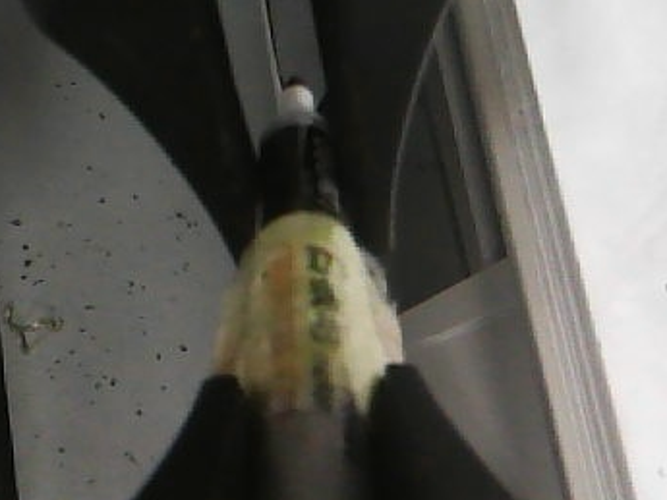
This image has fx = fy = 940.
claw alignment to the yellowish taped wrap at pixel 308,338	left: 0.0 cm and up: 1.4 cm
